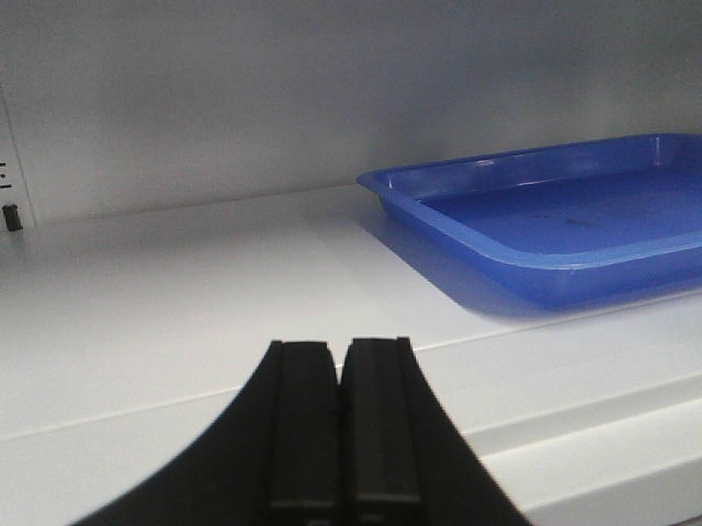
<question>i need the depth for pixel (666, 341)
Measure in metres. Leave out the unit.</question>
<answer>0.224</answer>
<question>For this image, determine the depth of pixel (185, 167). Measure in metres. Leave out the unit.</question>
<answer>0.535</answer>
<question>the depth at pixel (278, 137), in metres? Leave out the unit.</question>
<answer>0.551</answer>
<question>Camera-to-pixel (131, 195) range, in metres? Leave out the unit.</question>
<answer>0.529</answer>
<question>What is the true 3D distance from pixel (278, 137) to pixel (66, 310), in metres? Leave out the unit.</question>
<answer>0.295</answer>
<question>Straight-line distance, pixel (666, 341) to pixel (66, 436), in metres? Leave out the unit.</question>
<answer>0.237</answer>
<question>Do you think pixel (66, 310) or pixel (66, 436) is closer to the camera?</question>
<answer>pixel (66, 436)</answer>
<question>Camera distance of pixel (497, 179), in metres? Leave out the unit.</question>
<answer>0.483</answer>
